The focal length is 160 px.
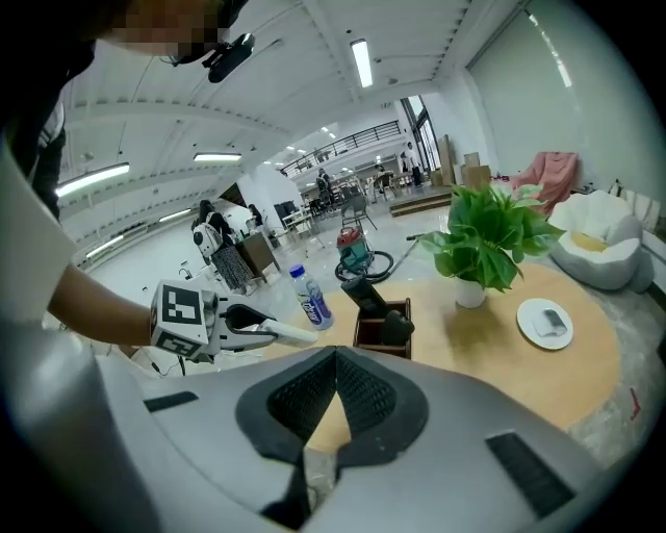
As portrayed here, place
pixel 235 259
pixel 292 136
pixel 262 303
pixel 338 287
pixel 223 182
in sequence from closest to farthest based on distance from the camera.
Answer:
pixel 338 287 < pixel 262 303 < pixel 235 259 < pixel 292 136 < pixel 223 182

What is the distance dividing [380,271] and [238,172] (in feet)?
16.299

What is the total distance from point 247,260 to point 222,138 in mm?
2554

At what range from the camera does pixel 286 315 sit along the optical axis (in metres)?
1.431

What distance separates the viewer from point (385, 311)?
0.933ft

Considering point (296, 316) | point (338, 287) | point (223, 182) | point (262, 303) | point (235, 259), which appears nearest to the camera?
point (296, 316)

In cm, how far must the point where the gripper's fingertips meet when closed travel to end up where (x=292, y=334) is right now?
20.3

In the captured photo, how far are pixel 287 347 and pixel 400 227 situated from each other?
2524mm

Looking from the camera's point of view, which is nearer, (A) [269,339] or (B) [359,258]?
(A) [269,339]

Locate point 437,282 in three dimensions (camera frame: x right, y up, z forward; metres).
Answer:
(0.332, -0.045, 0.456)

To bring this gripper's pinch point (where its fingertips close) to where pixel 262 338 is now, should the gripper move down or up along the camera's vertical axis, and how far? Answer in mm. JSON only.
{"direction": "down", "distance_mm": 64}

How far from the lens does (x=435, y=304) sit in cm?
38.8

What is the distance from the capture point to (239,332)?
0.218 meters

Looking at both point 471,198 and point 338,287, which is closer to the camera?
point 471,198

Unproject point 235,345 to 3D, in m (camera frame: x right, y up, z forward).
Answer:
(-0.149, -0.115, 0.201)

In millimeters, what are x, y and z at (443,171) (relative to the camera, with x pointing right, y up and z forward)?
(2796, 2505, 3184)

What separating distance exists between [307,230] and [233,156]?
8.389ft

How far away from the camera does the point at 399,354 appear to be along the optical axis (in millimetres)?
240

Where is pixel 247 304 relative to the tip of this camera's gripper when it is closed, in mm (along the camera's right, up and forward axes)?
(-151, -11, 152)

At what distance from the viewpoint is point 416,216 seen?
2.694 metres

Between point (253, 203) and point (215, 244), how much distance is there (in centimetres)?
324.6

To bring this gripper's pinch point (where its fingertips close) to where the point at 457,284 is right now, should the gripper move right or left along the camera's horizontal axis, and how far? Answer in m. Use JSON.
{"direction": "right", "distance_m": 0.303}

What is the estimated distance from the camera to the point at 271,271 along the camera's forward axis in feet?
9.057

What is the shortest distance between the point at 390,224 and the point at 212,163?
14.356 feet

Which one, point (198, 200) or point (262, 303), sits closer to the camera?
point (262, 303)

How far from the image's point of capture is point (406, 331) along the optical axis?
21.3 centimetres

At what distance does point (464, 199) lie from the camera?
0.736 feet
